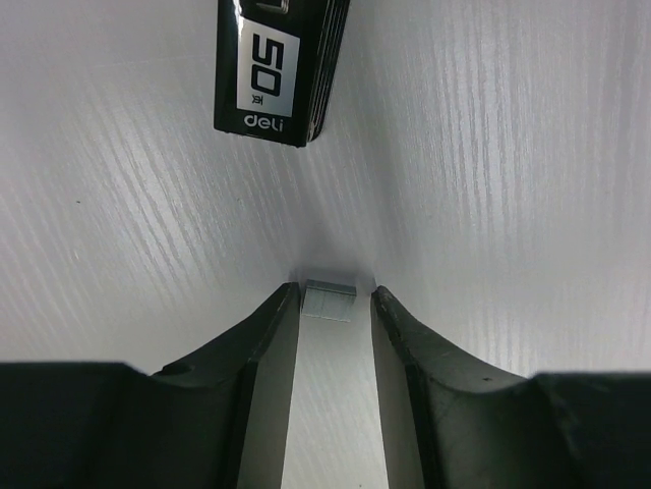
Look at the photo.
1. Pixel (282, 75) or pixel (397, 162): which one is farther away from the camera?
pixel (397, 162)
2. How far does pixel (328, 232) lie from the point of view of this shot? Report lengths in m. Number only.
0.143
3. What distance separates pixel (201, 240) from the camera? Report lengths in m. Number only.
0.142
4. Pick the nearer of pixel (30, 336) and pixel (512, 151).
pixel (512, 151)
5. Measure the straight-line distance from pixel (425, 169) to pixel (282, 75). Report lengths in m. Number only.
0.065
